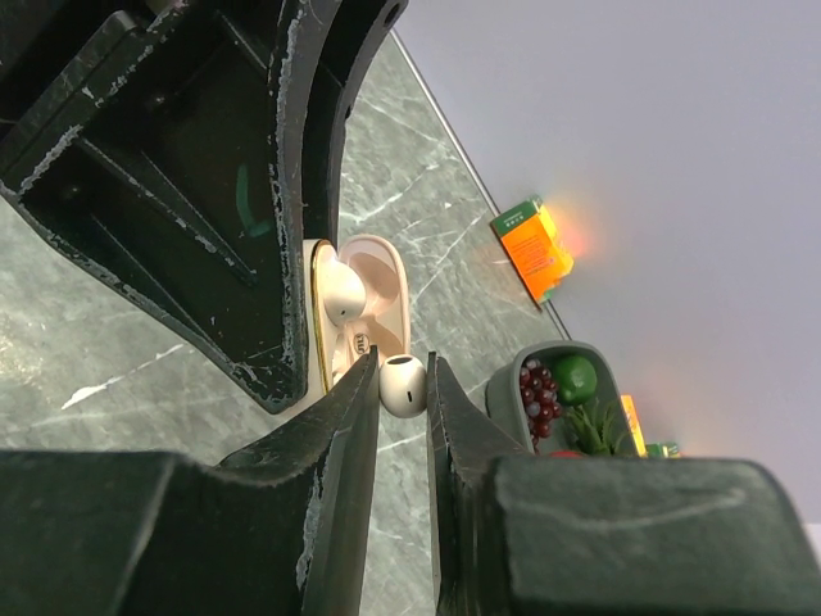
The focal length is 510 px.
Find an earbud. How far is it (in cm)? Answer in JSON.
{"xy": [403, 390], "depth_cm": 14.2}
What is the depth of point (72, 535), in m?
0.031
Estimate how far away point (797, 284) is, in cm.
63.2
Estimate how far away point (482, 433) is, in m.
0.088
